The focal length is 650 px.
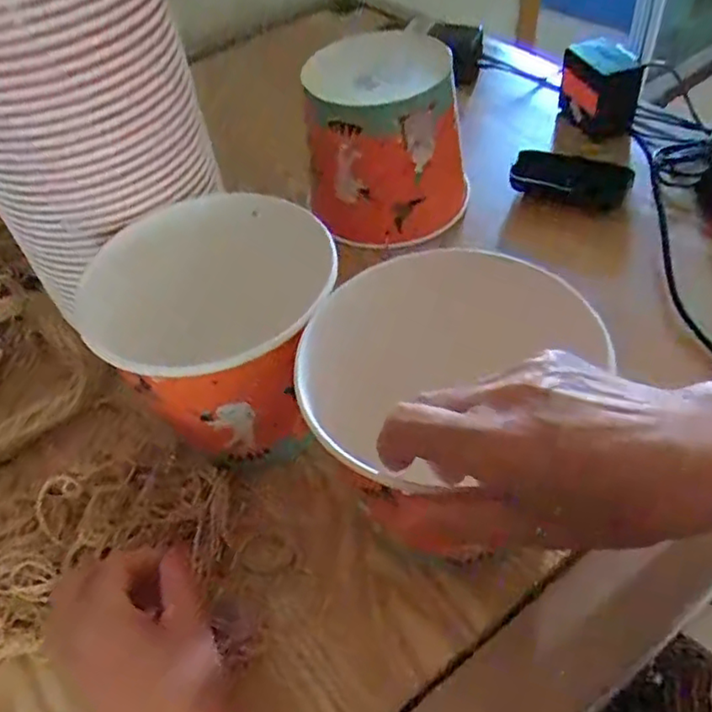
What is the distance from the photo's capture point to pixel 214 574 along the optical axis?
407 millimetres

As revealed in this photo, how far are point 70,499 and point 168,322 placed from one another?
0.171 metres

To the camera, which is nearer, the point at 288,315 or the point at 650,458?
the point at 650,458

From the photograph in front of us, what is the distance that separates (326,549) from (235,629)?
7.2 cm

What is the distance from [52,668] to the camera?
1.275 ft

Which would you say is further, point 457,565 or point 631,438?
point 457,565

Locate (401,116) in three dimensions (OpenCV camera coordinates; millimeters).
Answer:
(37, -195, 526)

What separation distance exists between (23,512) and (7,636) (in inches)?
3.11

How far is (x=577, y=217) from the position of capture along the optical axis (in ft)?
2.063

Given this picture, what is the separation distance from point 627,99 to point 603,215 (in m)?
0.274

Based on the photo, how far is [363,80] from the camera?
57.4 cm

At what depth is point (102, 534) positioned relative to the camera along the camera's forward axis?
42.3 centimetres

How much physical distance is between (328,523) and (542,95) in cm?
59.1

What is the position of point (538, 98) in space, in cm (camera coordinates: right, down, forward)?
(21.6, -30.6, 76.8)

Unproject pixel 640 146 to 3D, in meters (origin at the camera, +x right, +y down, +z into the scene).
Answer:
(0.297, -0.219, 0.677)

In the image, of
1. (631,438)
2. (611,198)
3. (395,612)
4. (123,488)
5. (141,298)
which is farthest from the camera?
(611,198)

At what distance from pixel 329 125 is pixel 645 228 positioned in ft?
1.010

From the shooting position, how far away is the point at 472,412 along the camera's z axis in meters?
0.261

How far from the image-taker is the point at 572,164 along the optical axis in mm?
612

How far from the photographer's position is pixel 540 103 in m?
0.769

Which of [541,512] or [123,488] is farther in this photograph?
[123,488]

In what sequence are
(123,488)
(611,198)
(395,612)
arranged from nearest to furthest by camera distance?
(395,612) < (123,488) < (611,198)

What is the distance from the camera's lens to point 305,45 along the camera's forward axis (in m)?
1.120
